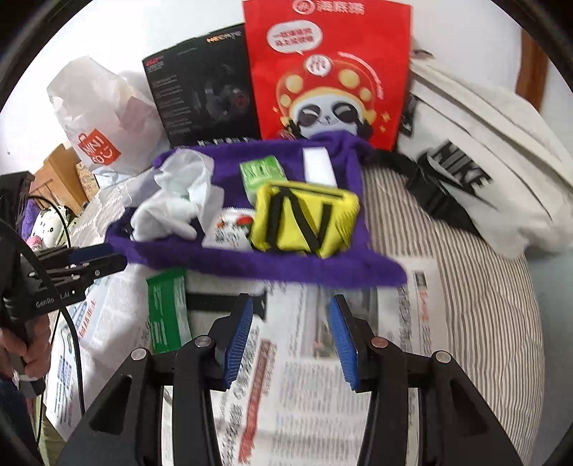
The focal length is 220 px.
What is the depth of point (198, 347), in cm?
7.0
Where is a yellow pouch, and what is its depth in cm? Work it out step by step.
Location: (297, 215)
Endpoints: (256, 212), (353, 228)
Size in pixels = √((353 - 256)² + (228 - 212)²) = 98 px
True size ≈ 9.7 cm
Depth = focal length × true size / size in pixels = 220 × 9.7 / 98 = 21.8 cm
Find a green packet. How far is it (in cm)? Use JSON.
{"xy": [165, 288], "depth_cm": 22.1}
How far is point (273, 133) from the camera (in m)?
0.34
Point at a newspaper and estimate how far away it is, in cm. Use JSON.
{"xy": [289, 410], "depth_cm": 14.7}
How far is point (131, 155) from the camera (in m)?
0.34
